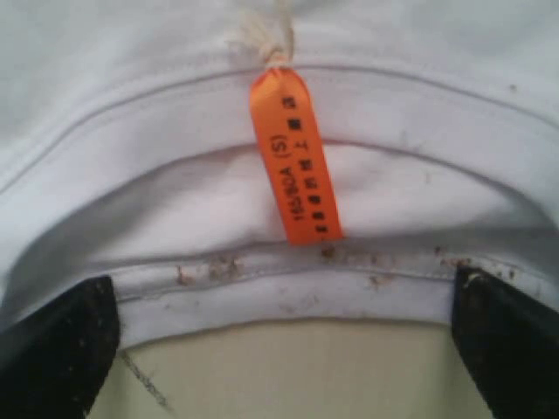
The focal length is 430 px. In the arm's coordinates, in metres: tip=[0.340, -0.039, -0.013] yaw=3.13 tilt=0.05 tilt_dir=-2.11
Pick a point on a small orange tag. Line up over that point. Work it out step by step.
Small orange tag: at (290, 143)
Spot straight below the gripper: (283, 295)
Error right in the image ≈ 0.001 m
Error up in the image ≈ 0.047 m
Image right, in the arm's axes = (cos(yaw), sin(yaw)) = (cos(3.13), sin(3.13)) = (-1.000, 0.012)
Image up, in the arm's axes = (-sin(yaw), cos(yaw)) = (-0.012, -1.000)
Move = error right · image right + error up · image up = 0.001 · (-1.000, 0.012) + 0.047 · (-0.012, -1.000) = (-0.002, -0.047) m
New position = tip + move = (0.340, -0.039) + (-0.002, -0.047) = (0.338, -0.086) m
Length of the move = √((-0.002)² + (-0.047)²) = 0.047 m
Lined up already (within 0.02 m)? 0.047 ≥ 0.02, so no
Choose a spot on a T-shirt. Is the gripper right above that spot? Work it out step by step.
T-shirt: at (134, 182)
Spot straight below the gripper: (283, 295)
Error right in the image ≈ -0.039 m
Error up in the image ≈ 0.034 m
Image right, in the arm's axes = (cos(yaw), sin(yaw)) = (cos(3.13), sin(3.13)) = (-1.000, 0.012)
Image up, in the arm's axes = (-sin(yaw), cos(yaw)) = (-0.012, -1.000)
Move = error right · image right + error up · image up = -0.039 · (-1.000, 0.012) + 0.034 · (-0.012, -1.000) = (0.039, -0.034) m
New position = tip + move = (0.340, -0.039) + (0.039, -0.034) = (0.379, -0.073) m
Length of the move = √(0.039² + (-0.034)²) = 0.052 m
Lined up (within 0.02 m)? 0.052 ≥ 0.02, so no
